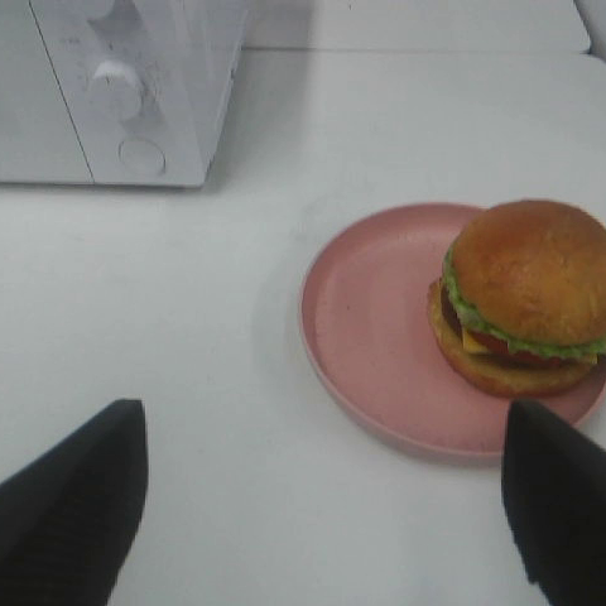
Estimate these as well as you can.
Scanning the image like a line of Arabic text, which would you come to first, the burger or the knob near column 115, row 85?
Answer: the burger
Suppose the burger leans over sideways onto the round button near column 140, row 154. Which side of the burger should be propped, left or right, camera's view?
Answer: left
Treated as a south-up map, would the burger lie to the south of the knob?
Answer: no
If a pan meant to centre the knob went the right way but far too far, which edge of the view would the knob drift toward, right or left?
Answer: right
